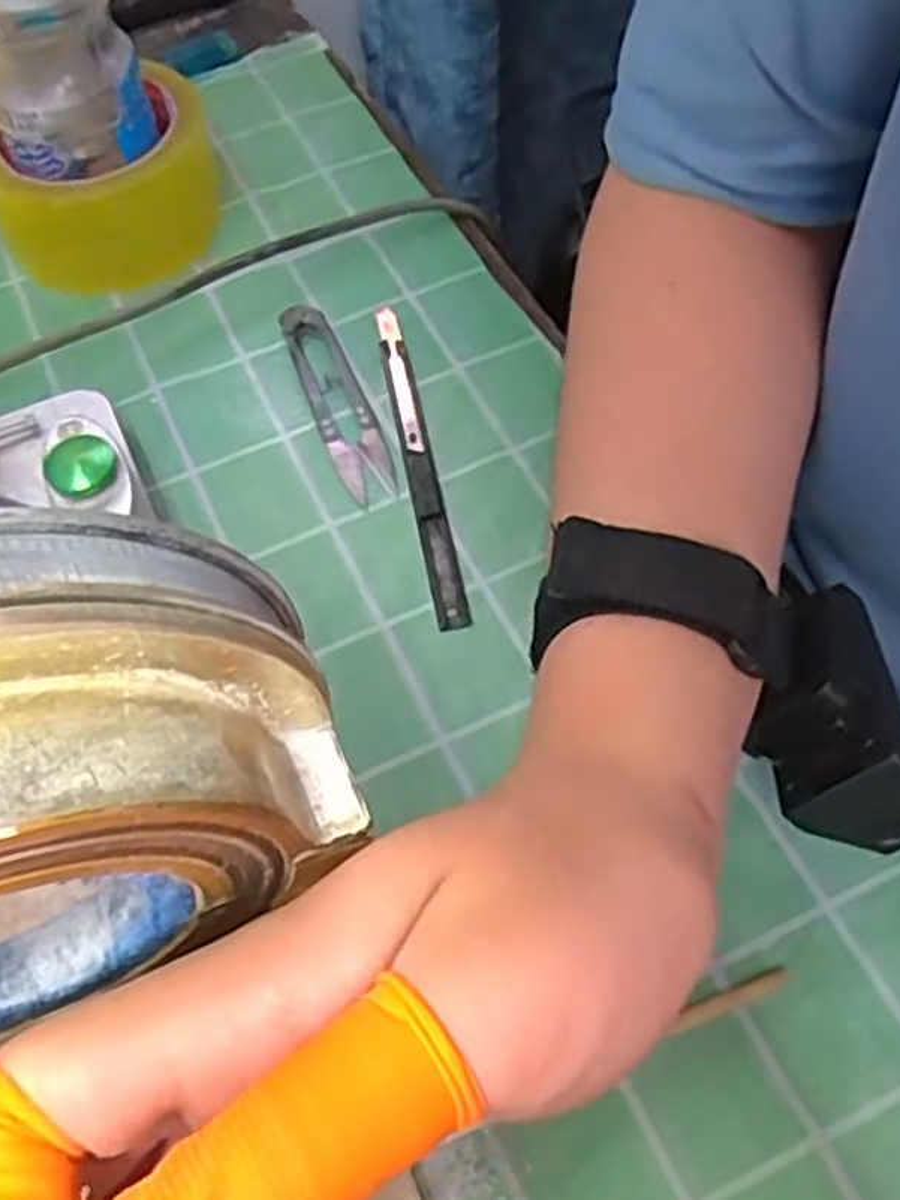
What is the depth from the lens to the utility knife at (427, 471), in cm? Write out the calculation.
Edges: (384, 305), (456, 629)
Actual size across the view ≈ 12.6 cm
Apparent size = √((456 - 384)² + (629 - 305)²) = 332 px
Focal length ≈ 990 px
Distance = focal length · actual size / apparent size = 990 · 12.6 / 332 = 37.6 cm
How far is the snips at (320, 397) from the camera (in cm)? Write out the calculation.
Edges: (296, 304), (390, 493)
Actual size across the view ≈ 8.4 cm
Apparent size = √((390 - 296)² + (493 - 304)²) = 211 px
Distance = focal length · actual size / apparent size = 990 · 8.4 / 211 = 39.4 cm
